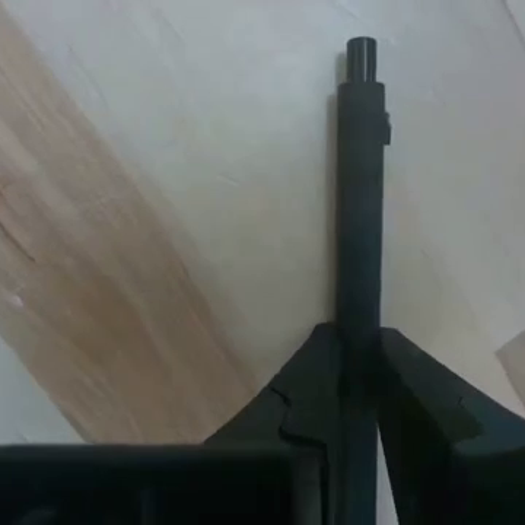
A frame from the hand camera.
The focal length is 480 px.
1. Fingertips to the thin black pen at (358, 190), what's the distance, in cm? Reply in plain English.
From the end effector fingertips to the thin black pen at (358, 190) it is 4.1cm.
